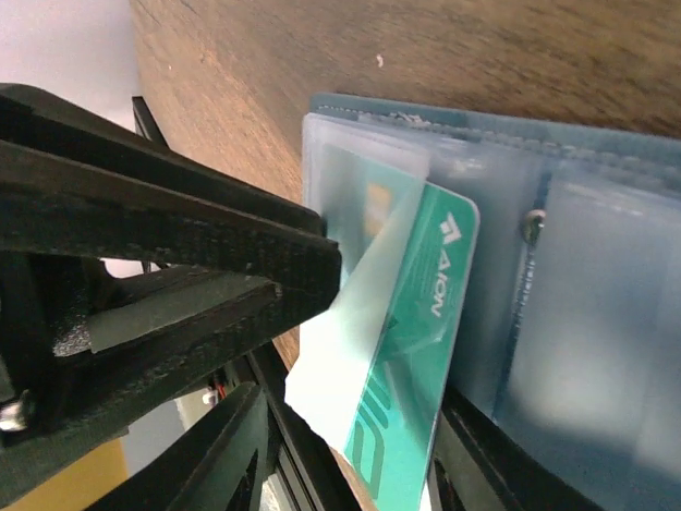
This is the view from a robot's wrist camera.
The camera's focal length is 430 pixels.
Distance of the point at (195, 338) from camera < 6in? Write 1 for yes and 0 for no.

1

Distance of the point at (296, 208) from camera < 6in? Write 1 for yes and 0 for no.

1

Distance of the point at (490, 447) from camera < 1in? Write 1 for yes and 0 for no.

0

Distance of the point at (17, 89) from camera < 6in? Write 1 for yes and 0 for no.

1

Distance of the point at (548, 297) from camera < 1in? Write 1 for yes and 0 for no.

0

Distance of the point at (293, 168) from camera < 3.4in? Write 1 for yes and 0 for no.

0

